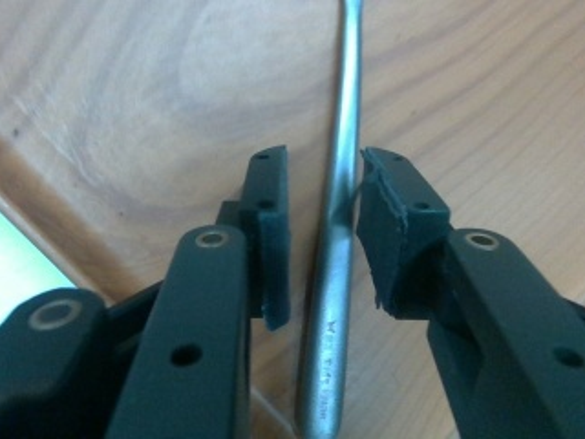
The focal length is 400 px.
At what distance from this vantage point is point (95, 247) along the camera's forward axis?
0.099 m

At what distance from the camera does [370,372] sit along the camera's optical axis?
0.396 ft

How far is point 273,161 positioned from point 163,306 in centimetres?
4.6

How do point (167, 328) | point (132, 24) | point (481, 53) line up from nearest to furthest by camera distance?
point (167, 328) < point (132, 24) < point (481, 53)

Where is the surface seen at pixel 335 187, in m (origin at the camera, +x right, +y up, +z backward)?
(0.012, 0.009, -0.112)

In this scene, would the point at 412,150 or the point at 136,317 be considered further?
the point at 412,150

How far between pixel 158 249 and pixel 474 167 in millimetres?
98

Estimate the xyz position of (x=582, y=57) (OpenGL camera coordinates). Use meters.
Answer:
(0.097, 0.054, -0.131)

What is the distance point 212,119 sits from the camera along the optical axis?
10.5 centimetres

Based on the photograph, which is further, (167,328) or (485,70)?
(485,70)

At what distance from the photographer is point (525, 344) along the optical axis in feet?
0.175

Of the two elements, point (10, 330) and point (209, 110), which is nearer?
point (10, 330)

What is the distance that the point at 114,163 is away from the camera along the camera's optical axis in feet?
0.328

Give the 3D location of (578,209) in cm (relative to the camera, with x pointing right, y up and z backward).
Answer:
(9.9, 0.4, -13.5)

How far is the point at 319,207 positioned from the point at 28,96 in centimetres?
7.7

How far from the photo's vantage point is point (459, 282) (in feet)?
0.228

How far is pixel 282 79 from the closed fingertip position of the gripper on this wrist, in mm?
35

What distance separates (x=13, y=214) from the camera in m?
0.094

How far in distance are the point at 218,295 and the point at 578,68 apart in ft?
0.464

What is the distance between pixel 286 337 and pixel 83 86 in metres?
0.084

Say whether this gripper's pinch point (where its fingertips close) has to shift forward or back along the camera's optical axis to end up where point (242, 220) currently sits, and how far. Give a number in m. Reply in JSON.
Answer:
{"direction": "back", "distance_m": 0.027}

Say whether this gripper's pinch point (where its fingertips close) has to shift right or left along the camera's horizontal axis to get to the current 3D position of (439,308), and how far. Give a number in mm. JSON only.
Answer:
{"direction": "right", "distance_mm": 23}

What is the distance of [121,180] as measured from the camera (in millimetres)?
101

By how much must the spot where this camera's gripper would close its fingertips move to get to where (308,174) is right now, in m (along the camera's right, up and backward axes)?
(-0.002, 0.008, -0.004)

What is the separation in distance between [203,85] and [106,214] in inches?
1.63

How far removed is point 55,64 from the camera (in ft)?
0.313

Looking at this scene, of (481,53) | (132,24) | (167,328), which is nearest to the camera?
(167,328)
